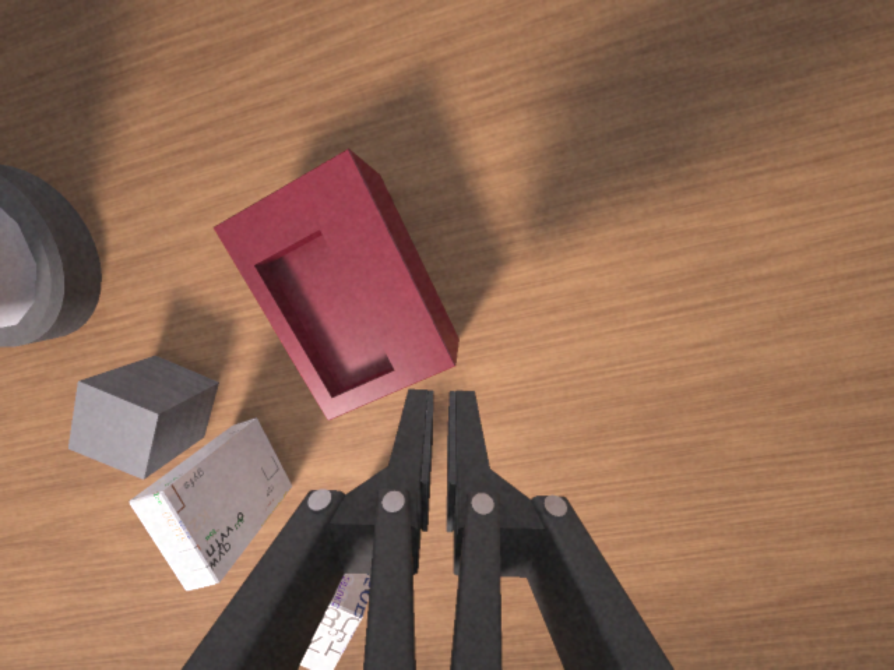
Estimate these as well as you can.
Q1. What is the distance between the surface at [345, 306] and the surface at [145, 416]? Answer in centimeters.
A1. 11 cm

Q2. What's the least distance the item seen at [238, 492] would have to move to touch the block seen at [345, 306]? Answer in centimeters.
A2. 6 cm

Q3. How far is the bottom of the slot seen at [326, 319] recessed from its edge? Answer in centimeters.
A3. 1 cm

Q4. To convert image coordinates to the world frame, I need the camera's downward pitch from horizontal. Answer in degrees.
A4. 75°

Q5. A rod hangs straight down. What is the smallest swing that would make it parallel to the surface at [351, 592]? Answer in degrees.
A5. 0°

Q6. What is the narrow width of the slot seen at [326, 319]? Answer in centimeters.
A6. 3 cm

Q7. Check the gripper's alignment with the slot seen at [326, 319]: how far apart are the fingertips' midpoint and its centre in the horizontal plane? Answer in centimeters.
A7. 5 cm

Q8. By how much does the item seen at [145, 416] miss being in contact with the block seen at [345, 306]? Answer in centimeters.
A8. 7 cm

